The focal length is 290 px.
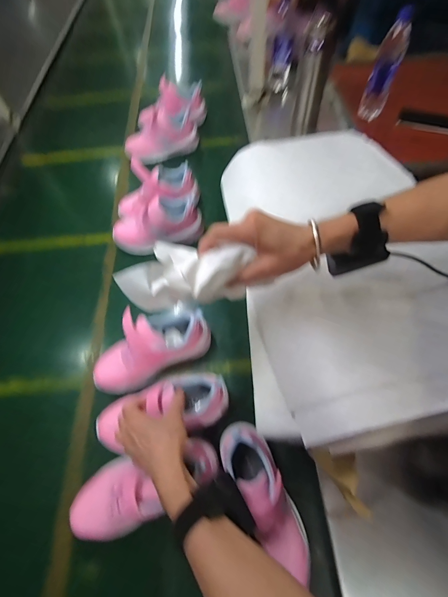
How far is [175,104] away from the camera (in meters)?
0.850

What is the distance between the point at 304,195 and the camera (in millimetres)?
636

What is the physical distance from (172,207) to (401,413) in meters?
0.581

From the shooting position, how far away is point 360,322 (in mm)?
378

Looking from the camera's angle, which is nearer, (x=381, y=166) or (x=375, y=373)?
(x=375, y=373)

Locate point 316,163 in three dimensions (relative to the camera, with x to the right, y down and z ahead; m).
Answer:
(0.192, -0.279, 0.581)

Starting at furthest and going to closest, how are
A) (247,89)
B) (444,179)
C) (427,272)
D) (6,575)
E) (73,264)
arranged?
(247,89) → (73,264) → (6,575) → (427,272) → (444,179)

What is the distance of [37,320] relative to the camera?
674 mm

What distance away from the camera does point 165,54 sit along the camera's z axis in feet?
5.017

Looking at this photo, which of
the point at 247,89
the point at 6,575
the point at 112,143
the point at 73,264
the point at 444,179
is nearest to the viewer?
the point at 444,179

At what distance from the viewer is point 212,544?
0.260m

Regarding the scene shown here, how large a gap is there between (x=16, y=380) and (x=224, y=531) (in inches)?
19.62

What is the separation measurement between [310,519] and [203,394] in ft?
0.778

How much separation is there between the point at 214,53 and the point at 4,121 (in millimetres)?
973

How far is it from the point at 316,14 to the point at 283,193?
96.9 centimetres

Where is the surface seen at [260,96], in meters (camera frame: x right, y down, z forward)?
(0.121, -0.664, 0.924)

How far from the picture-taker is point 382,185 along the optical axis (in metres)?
0.559

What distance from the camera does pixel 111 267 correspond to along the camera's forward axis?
0.694 metres

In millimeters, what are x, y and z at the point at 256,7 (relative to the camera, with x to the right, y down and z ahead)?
(90, -813, 782)

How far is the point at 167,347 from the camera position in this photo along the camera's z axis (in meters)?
0.491

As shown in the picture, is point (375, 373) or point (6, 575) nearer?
point (375, 373)

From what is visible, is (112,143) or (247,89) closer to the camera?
(247,89)

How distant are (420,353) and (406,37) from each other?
0.806 meters
